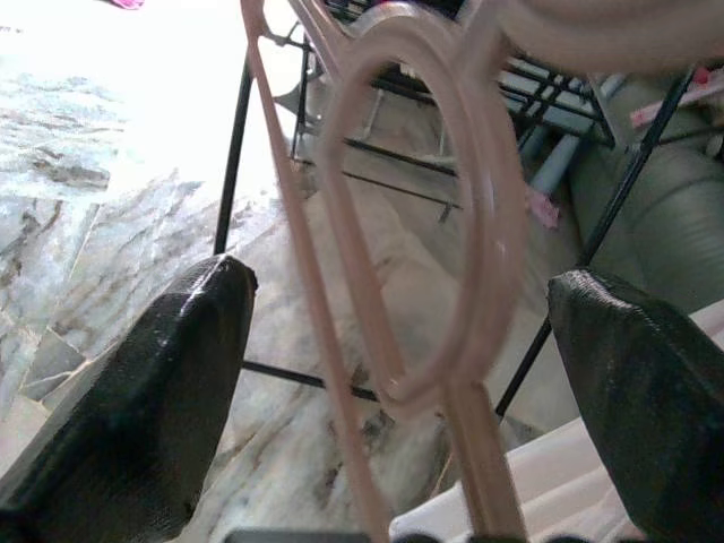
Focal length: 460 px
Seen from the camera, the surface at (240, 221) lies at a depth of 42.2 in.
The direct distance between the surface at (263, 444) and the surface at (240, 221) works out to 20.4 in.
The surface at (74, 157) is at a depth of 42.3 in.
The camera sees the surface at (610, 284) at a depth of 3.5 in.
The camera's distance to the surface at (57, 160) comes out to 41.6 in.
